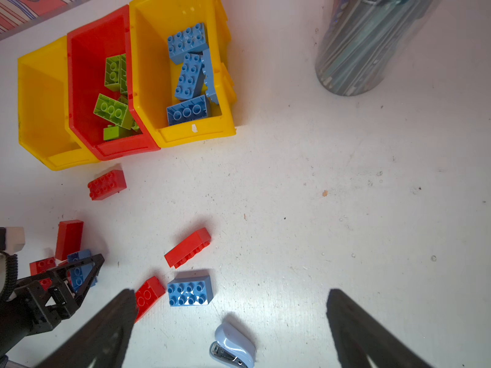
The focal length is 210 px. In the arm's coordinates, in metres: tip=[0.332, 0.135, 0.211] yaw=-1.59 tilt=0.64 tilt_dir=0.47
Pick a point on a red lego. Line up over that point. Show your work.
Red lego: pixel (108, 184)
Spot straight below the gripper: (274, 234)
Error right in the image ≈ -0.276 m
Error up in the image ≈ 0.072 m
Image right, in the arm's axes = (cos(yaw), sin(yaw)) = (cos(-1.59), sin(-1.59)) = (-0.019, -1.000)
Image up, in the arm's axes = (-sin(yaw), cos(yaw)) = (1.000, -0.019)
Move = error right × image right + error up × image up = -0.276 × (-0.019, -1.000) + 0.072 × (1.000, -0.019) = (0.077, 0.275) m
New position = tip + move = (0.332, 0.135) + (0.077, 0.275) = (0.409, 0.410) m
Distance to move = √(0.077² + 0.275²) = 0.286 m
Lined up already (within 0.02 m)? 0.286 ≥ 0.02, so no
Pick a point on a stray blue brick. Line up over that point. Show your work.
Stray blue brick: pixel (190, 292)
Spot straight below the gripper: (274, 234)
Error right in the image ≈ -0.118 m
Error up in the image ≈ -0.076 m
Image right, in the arm's axes = (cos(yaw), sin(yaw)) = (cos(-1.59), sin(-1.59)) = (-0.019, -1.000)
Image up, in the arm's axes = (-sin(yaw), cos(yaw)) = (1.000, -0.019)
Move = error right × image right + error up × image up = -0.118 × (-0.019, -1.000) + (-0.076) × (1.000, -0.019) = (-0.074, 0.119) m
New position = tip + move = (0.332, 0.135) + (-0.074, 0.119) = (0.258, 0.254) m
Distance to move = √((-0.074)² + 0.119²) = 0.140 m
Lined up already (within 0.02 m)? 0.140 ≥ 0.02, so no
